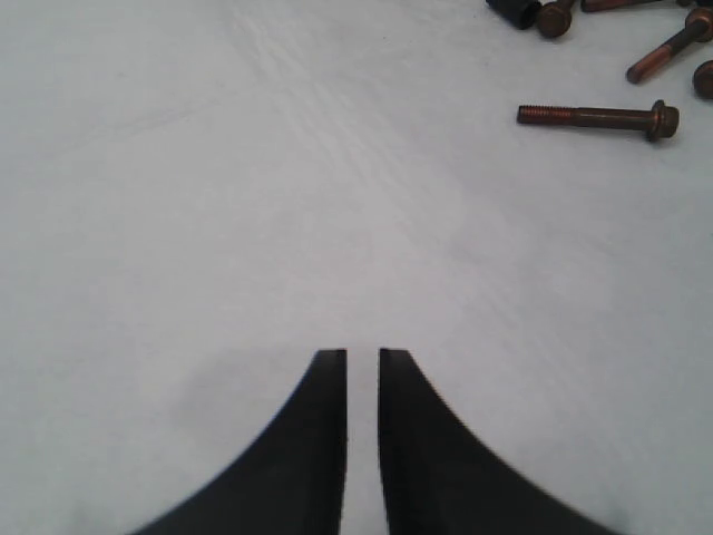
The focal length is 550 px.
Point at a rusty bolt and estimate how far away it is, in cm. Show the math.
Location: (550, 21)
Edge pixels: (537, 19), (570, 19)
Span in pixels = 570 - 537 = 33 px
Physical span ~ 1.8 cm
Distance from the camera = focal length * physical span / span in pixels = 550 * 1.8 / 33 = 30.0 cm
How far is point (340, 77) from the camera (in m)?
0.302
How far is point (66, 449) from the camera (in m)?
0.186
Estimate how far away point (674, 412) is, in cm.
19.1
